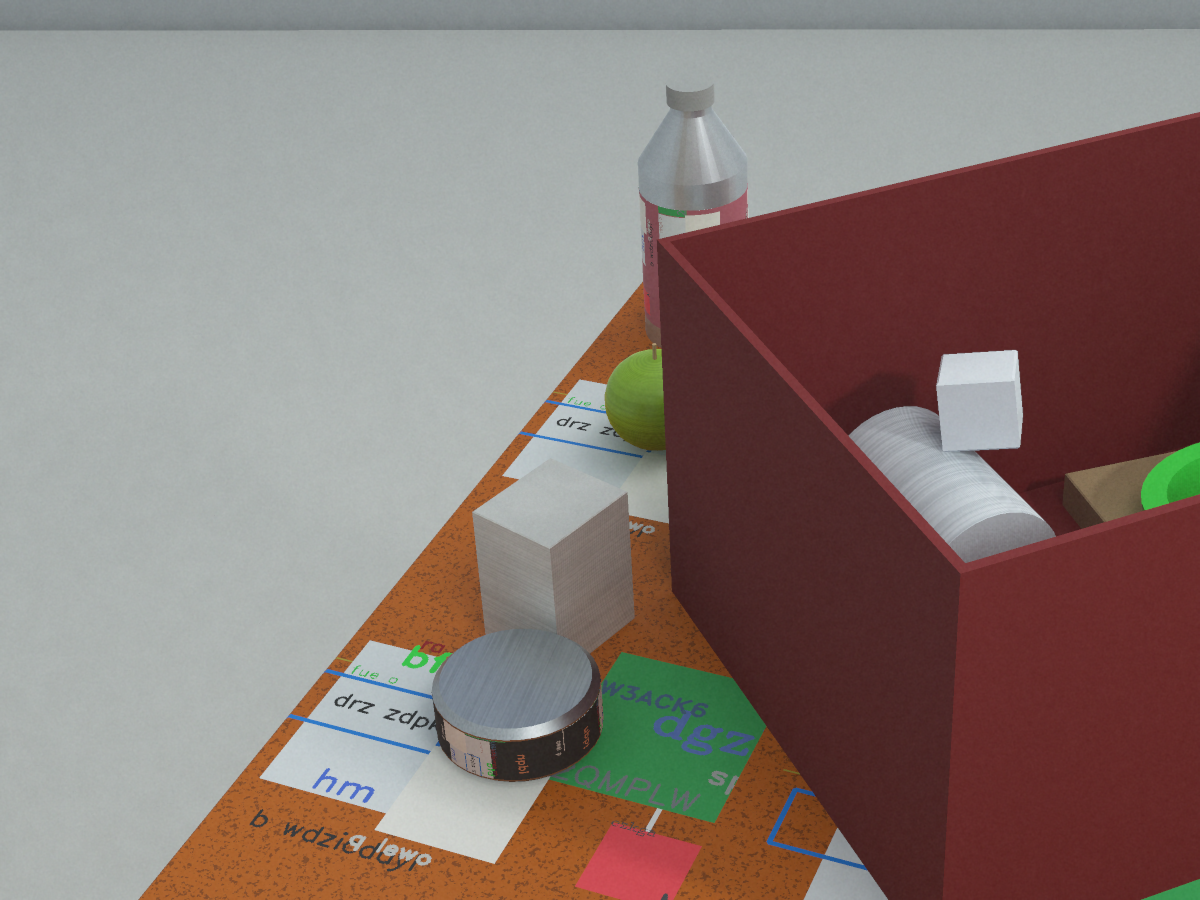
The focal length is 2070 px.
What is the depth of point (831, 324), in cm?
108.2
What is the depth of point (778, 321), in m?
1.069
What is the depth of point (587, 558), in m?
1.070
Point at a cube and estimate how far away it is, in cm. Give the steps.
Pixel: (980, 401)
Edge pixels: (976, 353), (982, 449)
Span in the image = √((982 − 976)² + (449 − 353)²) = 96 px
True span ≈ 5.0 cm
Distance from the camera = focal length × true span / span in the image = 2070 × 5.0 / 96 = 107.8 cm
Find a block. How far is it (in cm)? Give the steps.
Pixel: (556, 556)
Edge pixels: (547, 460), (557, 634)
Span in the image = √((557 − 547)² + (634 − 460)²) = 174 px
True span ≈ 9.5 cm
Distance from the camera = focal length × true span / span in the image = 2070 × 9.5 / 174 = 113.0 cm
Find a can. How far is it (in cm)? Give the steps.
Pixel: (518, 705)
Edge pixels: (434, 712), (601, 698)
Span in the image = √((601 − 434)² + (712 − 698)²) = 168 px
True span ≈ 8.3 cm
Distance from the camera = focal length × true span / span in the image = 2070 × 8.3 / 168 = 102.3 cm
